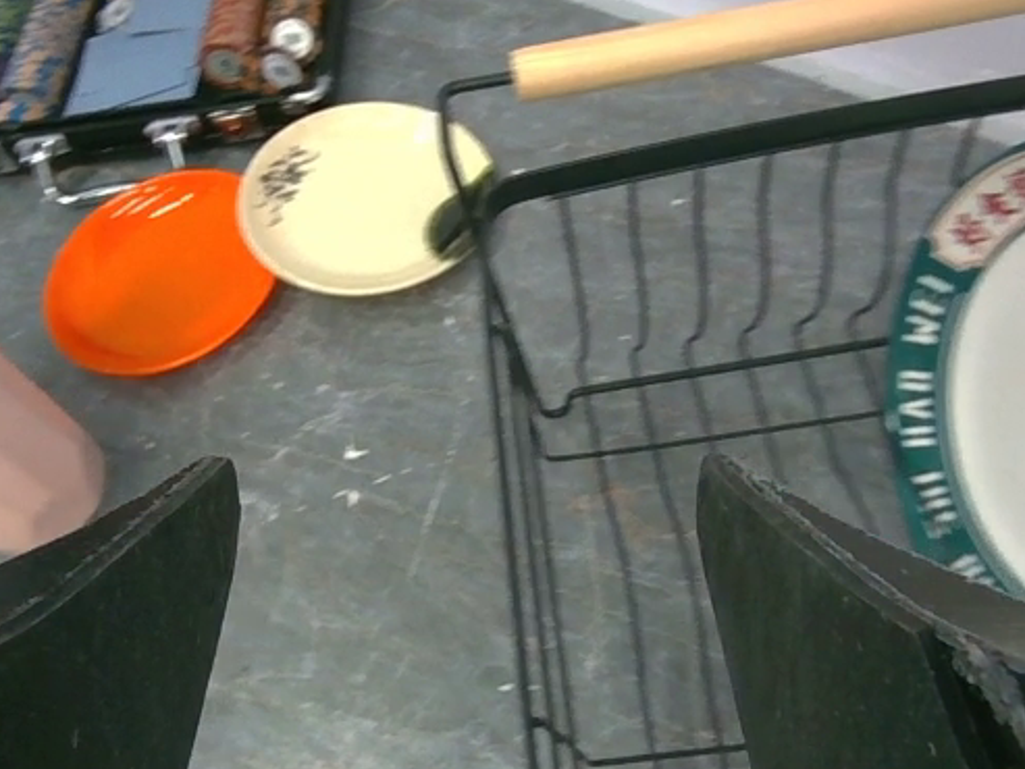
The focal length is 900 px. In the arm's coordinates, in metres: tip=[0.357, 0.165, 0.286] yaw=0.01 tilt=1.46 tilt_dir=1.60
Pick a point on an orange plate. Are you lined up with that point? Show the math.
Orange plate: pixel (159, 285)
Going straight down, the gripper lands at: (570, 756)
Offset right in the picture ≈ -0.233 m
Offset up in the picture ≈ 0.269 m
Picture right, in the arm's axes = (cos(yaw), sin(yaw)) = (cos(0.01), sin(0.01)) = (1.000, 0.010)
Picture up, in the arm's axes = (-sin(yaw), cos(yaw)) = (-0.010, 1.000)
Move = offset right × picture right + offset up × picture up = -0.233 × (1.000, 0.010) + 0.269 × (-0.010, 1.000) = (-0.236, 0.267) m
Target = tip + move = (0.357, 0.165) + (-0.236, 0.267) = (0.121, 0.432) m
Distance to move = √((-0.236)² + 0.267²) = 0.356 m
Lined up (within 0.02 m)? 0.356 ≥ 0.02, so no
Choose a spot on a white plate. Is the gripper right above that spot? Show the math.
White plate: pixel (348, 190)
Going straight down, the gripper lands at: (570, 756)
Offset right in the picture ≈ -0.118 m
Offset up in the picture ≈ 0.323 m
Picture right, in the arm's axes = (cos(yaw), sin(yaw)) = (cos(0.01), sin(0.01)) = (1.000, 0.010)
Picture up, in the arm's axes = (-sin(yaw), cos(yaw)) = (-0.010, 1.000)
Move = offset right × picture right + offset up × picture up = -0.118 × (1.000, 0.010) + 0.323 × (-0.010, 1.000) = (-0.121, 0.322) m
Target = tip + move = (0.357, 0.165) + (-0.121, 0.322) = (0.236, 0.487) m
Distance to move = √((-0.121)² + 0.322²) = 0.344 m
Lined up (within 0.02 m)? 0.344 ≥ 0.02, so no
